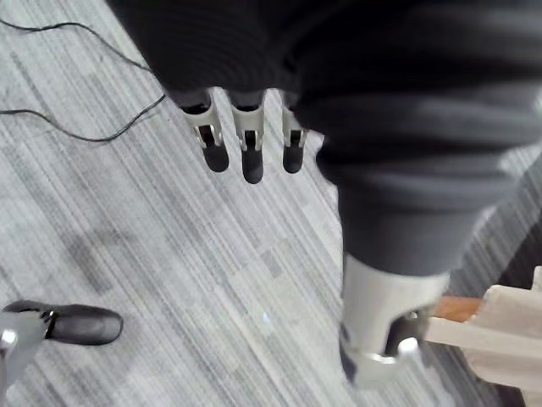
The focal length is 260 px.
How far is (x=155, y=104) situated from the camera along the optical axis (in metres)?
0.622

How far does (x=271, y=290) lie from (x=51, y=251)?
48.5cm

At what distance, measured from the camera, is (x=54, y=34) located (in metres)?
0.590

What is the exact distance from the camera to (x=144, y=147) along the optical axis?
60.6 cm

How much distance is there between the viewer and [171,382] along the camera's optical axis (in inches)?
22.32

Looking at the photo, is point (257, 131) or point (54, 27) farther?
point (54, 27)

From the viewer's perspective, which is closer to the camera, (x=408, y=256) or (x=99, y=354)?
(x=408, y=256)

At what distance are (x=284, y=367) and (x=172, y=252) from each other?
394mm

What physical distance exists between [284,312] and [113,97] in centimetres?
66.3

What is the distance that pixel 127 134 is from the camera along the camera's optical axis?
0.601 m

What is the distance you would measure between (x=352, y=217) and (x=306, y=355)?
695 millimetres

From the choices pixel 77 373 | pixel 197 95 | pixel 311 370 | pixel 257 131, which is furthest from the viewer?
pixel 311 370

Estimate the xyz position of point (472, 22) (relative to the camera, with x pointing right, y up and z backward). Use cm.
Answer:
(3.2, 3.1, -4.2)

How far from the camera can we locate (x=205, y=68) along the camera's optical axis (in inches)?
2.85

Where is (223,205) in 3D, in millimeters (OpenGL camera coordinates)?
(-136, 12, -637)

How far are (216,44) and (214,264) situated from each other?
0.598 meters

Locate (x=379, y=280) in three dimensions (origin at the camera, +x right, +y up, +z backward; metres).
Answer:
(0.026, -0.018, -0.066)

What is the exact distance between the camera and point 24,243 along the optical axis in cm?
52.6

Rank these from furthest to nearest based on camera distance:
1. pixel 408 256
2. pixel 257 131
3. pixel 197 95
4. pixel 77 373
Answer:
pixel 77 373 > pixel 257 131 > pixel 197 95 > pixel 408 256

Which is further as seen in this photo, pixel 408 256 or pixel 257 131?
pixel 257 131

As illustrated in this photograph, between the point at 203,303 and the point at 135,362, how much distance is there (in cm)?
17.7

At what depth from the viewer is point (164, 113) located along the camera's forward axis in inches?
24.60

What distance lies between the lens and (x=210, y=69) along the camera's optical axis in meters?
0.073
